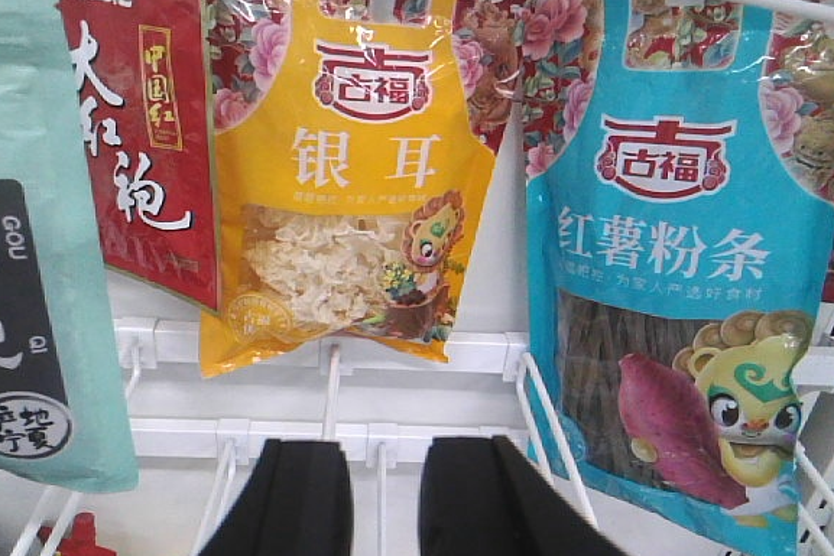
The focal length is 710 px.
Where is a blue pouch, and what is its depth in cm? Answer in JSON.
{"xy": [680, 246], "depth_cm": 41.4}
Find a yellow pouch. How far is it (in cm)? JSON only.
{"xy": [354, 174], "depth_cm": 41.2}
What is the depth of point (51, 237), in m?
0.21
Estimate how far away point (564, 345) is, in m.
0.50
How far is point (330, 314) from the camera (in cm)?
46.2
